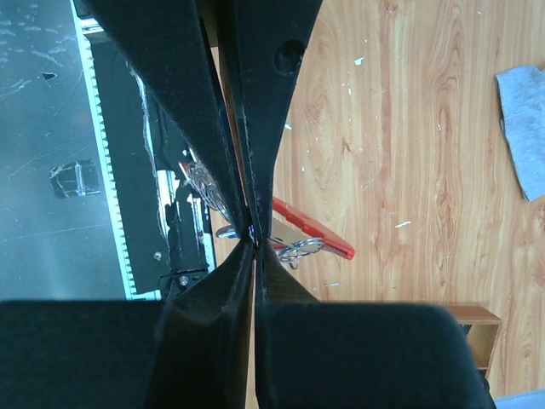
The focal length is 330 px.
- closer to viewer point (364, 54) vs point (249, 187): Point (249, 187).
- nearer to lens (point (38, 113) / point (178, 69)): Point (178, 69).
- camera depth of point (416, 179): 51 centimeters.
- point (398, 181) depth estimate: 50 centimeters.
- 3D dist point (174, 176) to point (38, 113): 18 centimeters.
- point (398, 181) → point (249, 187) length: 44 centimeters.
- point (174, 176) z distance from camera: 45 centimeters.
